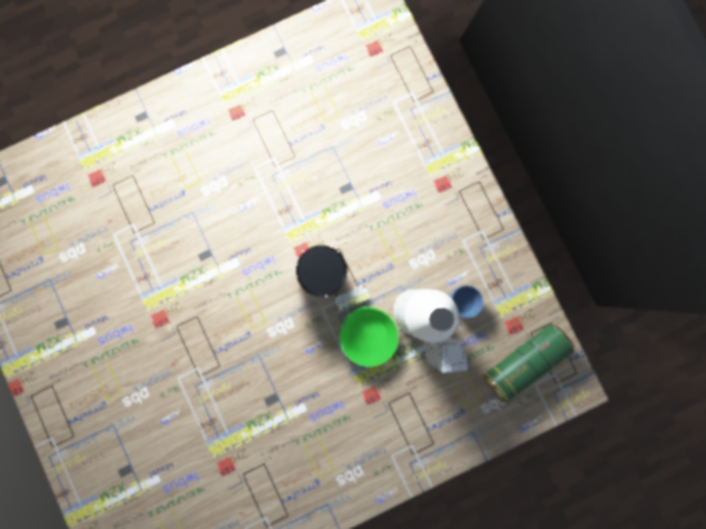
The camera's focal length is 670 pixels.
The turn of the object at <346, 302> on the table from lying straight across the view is 24°.
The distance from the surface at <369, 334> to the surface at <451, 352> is 16.5 cm.
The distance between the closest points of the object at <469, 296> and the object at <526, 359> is 8.0 cm.
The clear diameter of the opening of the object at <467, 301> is 4.6 cm.
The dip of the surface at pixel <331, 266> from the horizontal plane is 0°.
